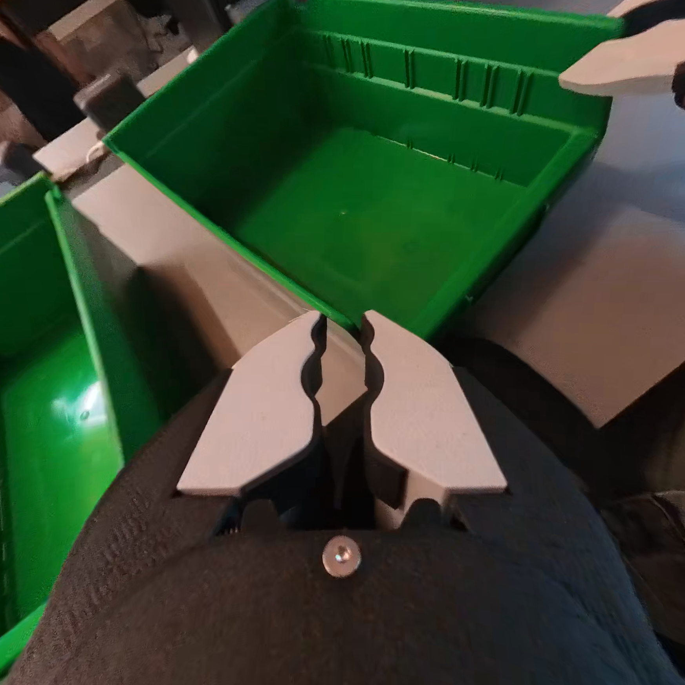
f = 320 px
Q1. Quick one: depth of pixel (x=112, y=312)? Round it.
A1. 21 cm

Q2. Give an estimate of the distance between pixel (x=633, y=301) and pixel (x=621, y=48). Round it.
A2. 14 cm

Q3. Tell me the distance from the viewpoint to pixel (x=667, y=586). Round it.
A3. 21 cm

